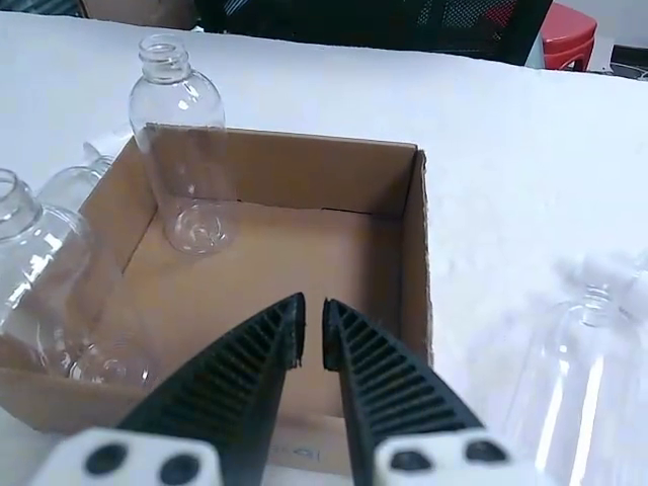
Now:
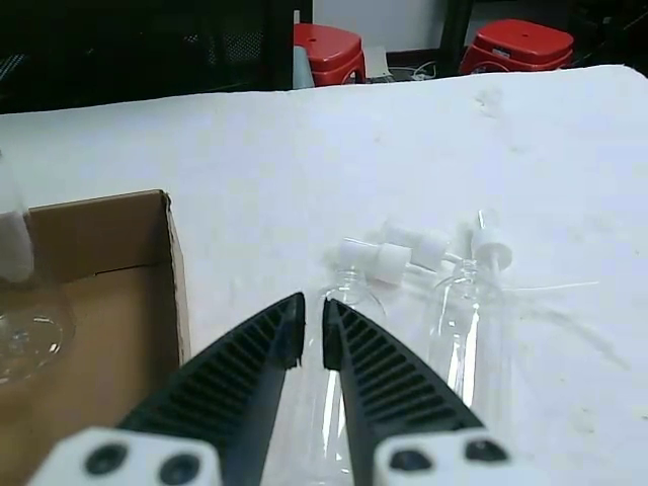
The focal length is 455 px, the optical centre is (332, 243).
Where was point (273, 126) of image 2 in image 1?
[518, 105]
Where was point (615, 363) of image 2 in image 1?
out of view
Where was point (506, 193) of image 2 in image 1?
out of view
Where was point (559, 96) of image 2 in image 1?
out of view
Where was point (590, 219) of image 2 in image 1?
out of view
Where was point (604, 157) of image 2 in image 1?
out of view
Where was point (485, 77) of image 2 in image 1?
out of view
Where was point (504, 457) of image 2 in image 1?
on the gripper
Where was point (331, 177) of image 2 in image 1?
[578, 178]
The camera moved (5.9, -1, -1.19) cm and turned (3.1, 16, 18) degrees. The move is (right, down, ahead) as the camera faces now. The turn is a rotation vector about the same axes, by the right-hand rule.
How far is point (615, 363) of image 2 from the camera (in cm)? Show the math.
Match in image 1: out of view, so can't triangulate
Depth by eye: about 25.1 cm
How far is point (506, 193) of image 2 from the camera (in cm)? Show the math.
Match in image 1: out of view, so can't triangulate
Depth by eye: about 35.6 cm
